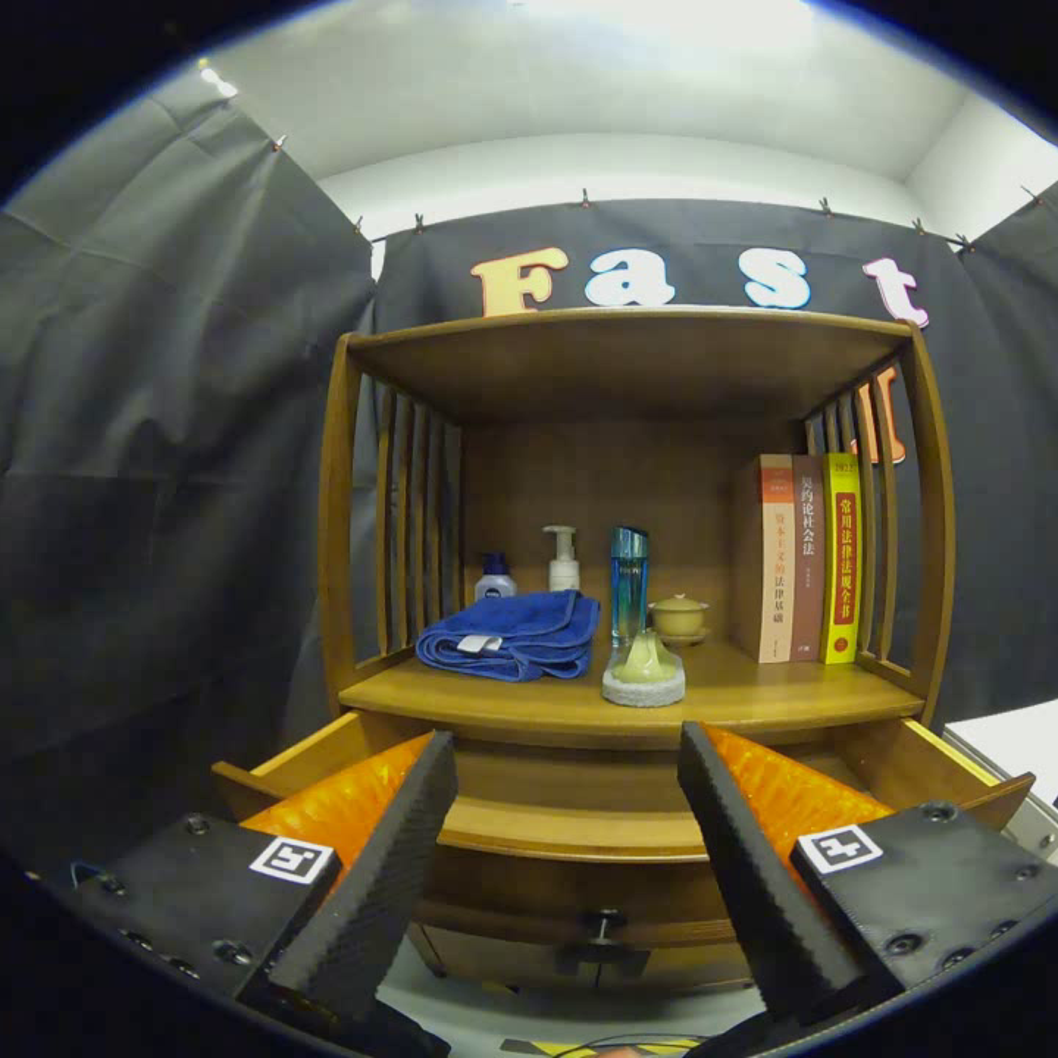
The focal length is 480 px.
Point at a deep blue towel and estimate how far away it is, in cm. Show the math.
Position in the image: (542, 622)
Endpoints: (415, 643), (594, 633)
Size in pixels = sqrt((594 - 415)^2 + (643 - 633)^2) = 179 px
Real size: about 21.0 cm
Distance = focal length * real size / size in pixels = 480 * 21.0 / 179 = 56.3 cm
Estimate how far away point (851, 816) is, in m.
0.078
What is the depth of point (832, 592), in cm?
51.8
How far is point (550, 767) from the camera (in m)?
0.527
